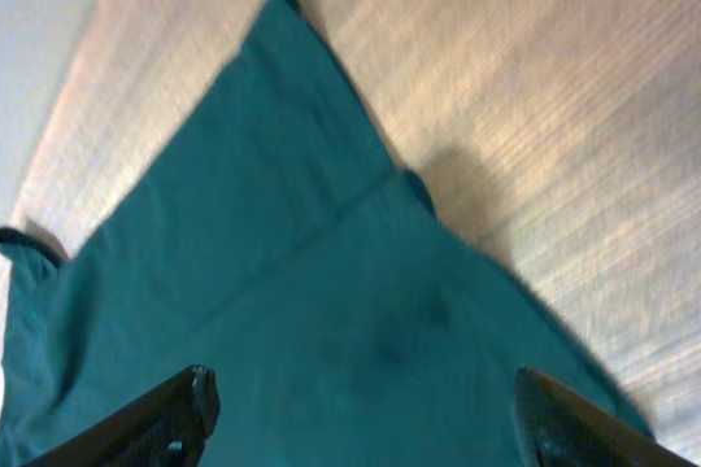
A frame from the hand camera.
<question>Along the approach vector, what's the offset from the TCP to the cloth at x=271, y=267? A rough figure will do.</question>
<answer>About 16 cm.</answer>
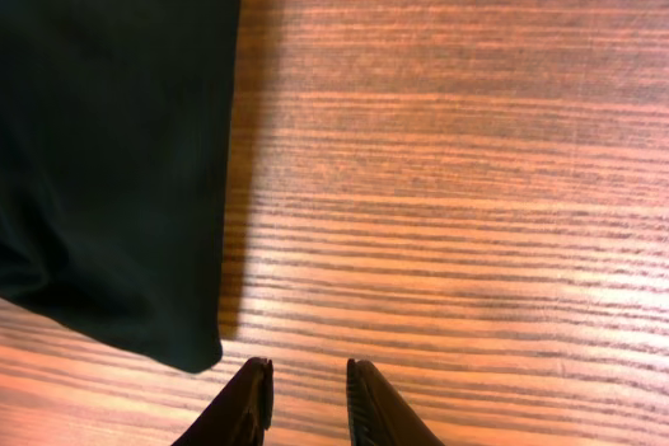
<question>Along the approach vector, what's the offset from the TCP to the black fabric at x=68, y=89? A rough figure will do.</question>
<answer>About 9 cm.</answer>
